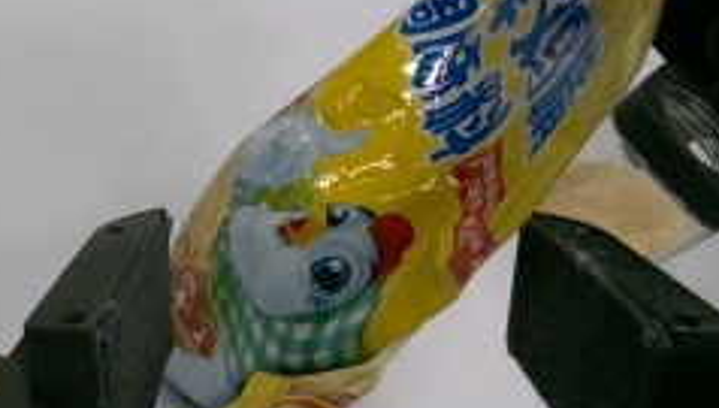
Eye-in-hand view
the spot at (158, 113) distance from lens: 254 millimetres.
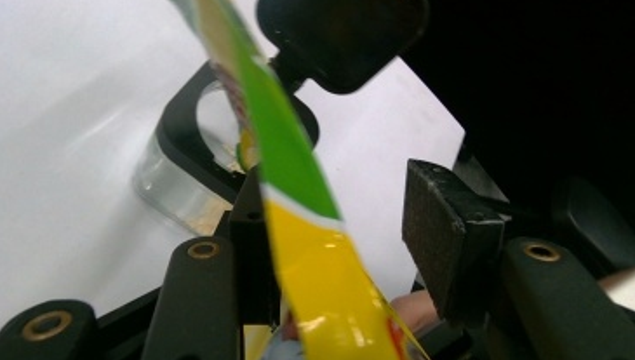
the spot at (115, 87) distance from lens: 244 millimetres.
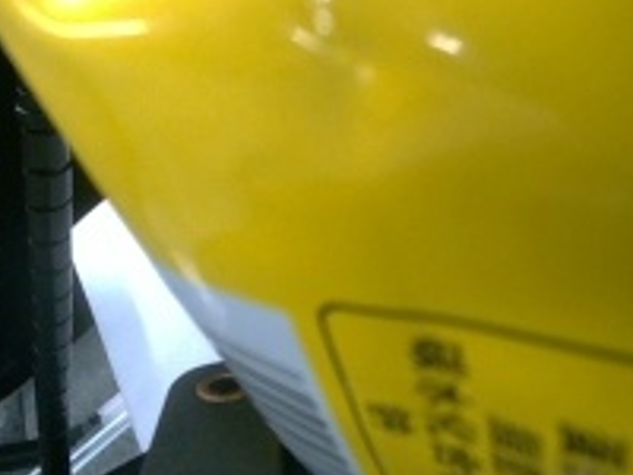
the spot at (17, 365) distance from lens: 1314 millimetres.
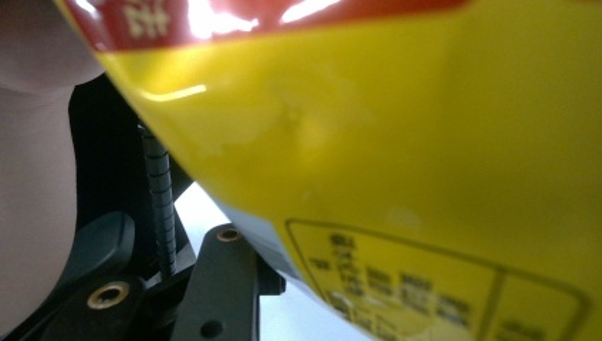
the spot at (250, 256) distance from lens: 87 millimetres.
